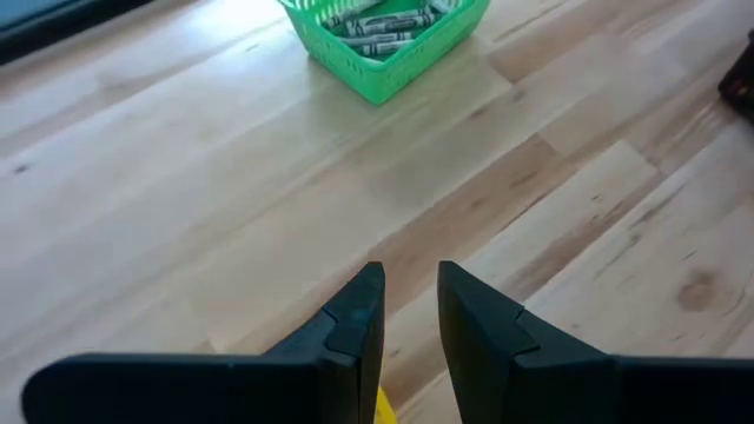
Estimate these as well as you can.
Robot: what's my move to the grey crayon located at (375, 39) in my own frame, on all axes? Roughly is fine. The three-part move needed to put the fingertips on the grey crayon located at (375, 39) is 0.01 m left, 0.09 m up and 0.26 m forward.
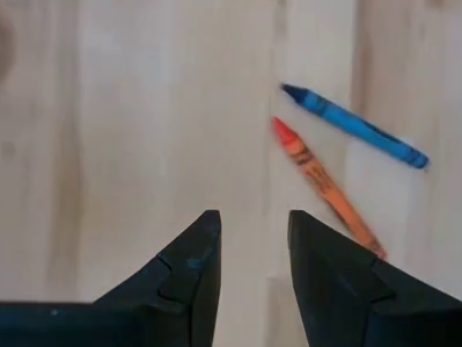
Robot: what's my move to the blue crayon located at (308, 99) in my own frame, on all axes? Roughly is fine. The three-part move needed to put the fingertips on the blue crayon located at (308, 99) is 0.03 m right, 0.03 m up and 0.07 m forward.
